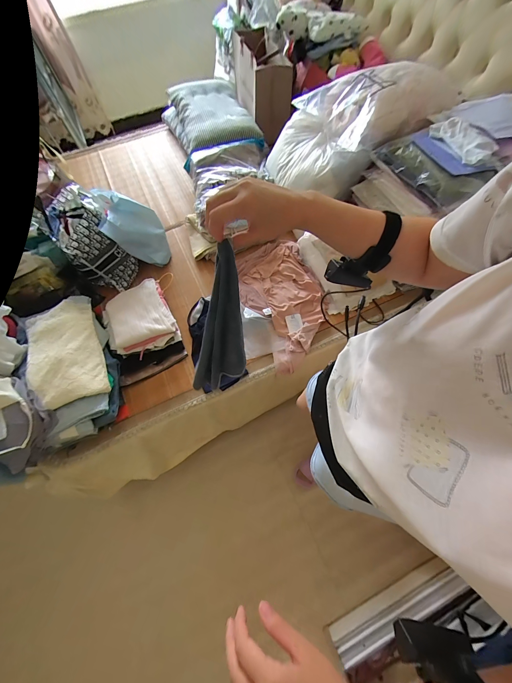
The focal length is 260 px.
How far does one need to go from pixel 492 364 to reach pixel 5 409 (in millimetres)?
1090

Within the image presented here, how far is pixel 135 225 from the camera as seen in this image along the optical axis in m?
1.11

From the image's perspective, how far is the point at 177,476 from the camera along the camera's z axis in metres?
1.27

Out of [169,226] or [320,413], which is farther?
[169,226]

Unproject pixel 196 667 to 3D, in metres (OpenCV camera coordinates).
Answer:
(-0.236, 1.283, 1.042)

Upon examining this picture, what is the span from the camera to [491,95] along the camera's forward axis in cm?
101.8

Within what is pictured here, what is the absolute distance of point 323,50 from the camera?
54.32 inches

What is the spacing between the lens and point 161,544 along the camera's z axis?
1191 millimetres

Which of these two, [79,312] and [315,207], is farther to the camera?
[79,312]

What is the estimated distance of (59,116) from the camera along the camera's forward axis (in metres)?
1.75

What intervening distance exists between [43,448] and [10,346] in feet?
1.16

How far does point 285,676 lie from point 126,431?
849 mm

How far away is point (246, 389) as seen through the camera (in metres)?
1.03

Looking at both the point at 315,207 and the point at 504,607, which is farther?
the point at 315,207

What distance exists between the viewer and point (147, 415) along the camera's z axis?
0.96 meters

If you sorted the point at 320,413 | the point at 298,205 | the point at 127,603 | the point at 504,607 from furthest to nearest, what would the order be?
the point at 127,603
the point at 320,413
the point at 298,205
the point at 504,607

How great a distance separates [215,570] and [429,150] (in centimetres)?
182.8

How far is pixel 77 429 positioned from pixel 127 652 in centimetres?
98.9

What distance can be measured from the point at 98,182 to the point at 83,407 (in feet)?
4.45

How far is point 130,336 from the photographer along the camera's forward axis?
98.7cm

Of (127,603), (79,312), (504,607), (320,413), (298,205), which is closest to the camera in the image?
(504,607)

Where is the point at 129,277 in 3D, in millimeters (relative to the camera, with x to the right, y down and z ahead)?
(-582, -291, 1214)

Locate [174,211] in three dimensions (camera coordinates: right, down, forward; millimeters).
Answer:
(-438, -697, 1423)
